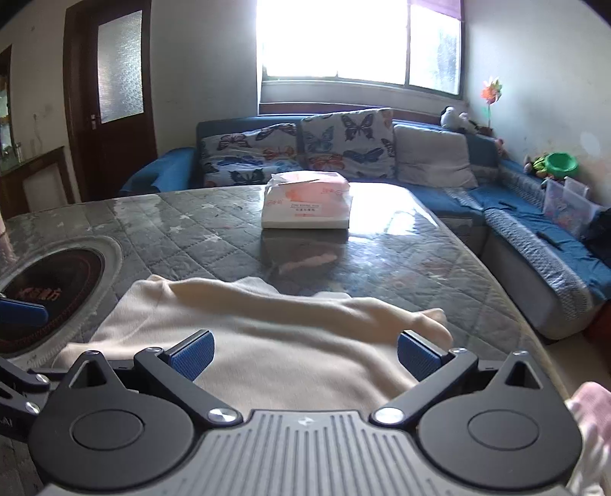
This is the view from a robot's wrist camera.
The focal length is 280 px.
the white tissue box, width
11.5 cm
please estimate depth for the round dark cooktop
28.4 cm
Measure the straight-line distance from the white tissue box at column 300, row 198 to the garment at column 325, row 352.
23.3 cm
